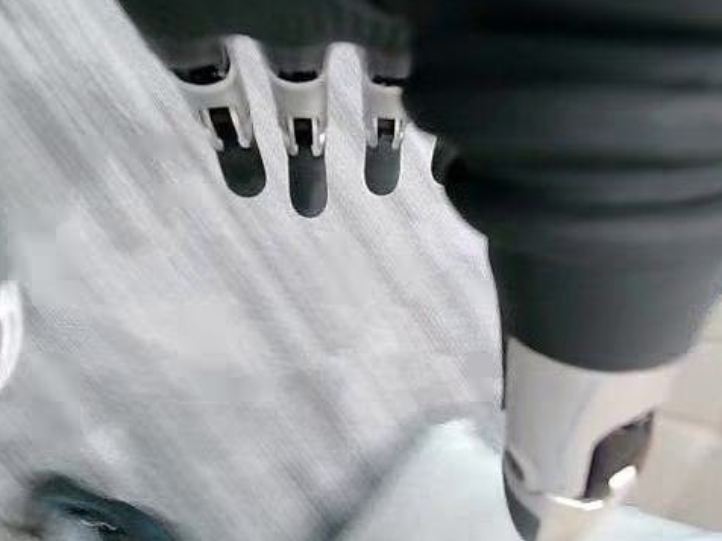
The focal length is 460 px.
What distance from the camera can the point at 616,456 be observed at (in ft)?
0.275

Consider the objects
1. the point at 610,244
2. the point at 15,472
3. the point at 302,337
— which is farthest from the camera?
the point at 302,337

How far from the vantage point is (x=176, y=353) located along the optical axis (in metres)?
0.604

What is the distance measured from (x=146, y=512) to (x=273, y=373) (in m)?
0.221

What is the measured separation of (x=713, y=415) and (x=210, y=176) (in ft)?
2.741

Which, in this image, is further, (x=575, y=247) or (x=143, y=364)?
(x=143, y=364)

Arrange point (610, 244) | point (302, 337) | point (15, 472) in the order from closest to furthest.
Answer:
point (610, 244) → point (15, 472) → point (302, 337)

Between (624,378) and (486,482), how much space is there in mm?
570

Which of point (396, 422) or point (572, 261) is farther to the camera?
point (396, 422)

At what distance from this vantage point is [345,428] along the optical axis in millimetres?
672

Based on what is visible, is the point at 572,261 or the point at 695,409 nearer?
the point at 572,261

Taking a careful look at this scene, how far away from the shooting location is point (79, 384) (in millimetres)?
548

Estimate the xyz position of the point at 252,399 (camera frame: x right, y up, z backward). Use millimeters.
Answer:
(-151, -178, -634)

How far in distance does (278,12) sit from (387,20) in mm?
21

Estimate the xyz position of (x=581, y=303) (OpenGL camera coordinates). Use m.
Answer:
(0.032, -0.005, -0.065)

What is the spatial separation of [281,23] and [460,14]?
0.037m

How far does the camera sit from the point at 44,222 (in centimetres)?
56.5

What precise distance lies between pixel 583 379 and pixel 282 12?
7.8 centimetres

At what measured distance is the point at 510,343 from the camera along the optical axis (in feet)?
0.257

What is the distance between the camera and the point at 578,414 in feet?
0.252

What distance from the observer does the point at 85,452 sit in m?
0.531

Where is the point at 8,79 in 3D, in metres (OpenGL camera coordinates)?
(-0.418, 0.226, -0.574)

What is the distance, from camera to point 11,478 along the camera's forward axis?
1.607 ft
